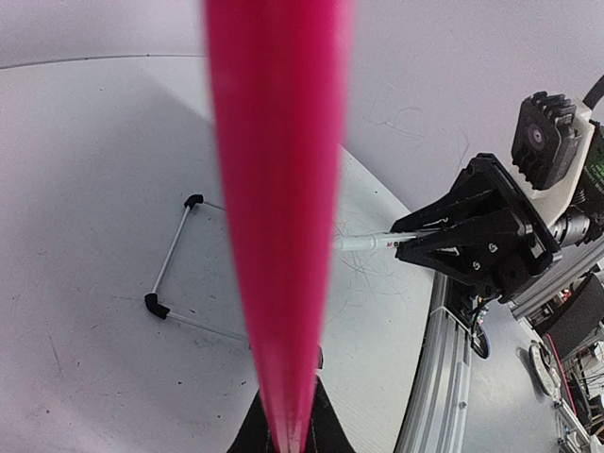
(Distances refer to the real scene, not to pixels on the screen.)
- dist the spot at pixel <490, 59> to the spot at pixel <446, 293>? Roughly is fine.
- about 20 inches
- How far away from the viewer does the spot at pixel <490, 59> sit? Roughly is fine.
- about 22 inches
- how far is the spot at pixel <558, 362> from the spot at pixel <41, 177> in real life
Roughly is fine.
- about 47 inches
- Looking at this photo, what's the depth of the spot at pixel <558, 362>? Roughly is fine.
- about 25 inches
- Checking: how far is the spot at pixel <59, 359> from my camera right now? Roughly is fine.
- about 7 inches
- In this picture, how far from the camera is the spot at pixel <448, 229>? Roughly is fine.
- about 7 inches
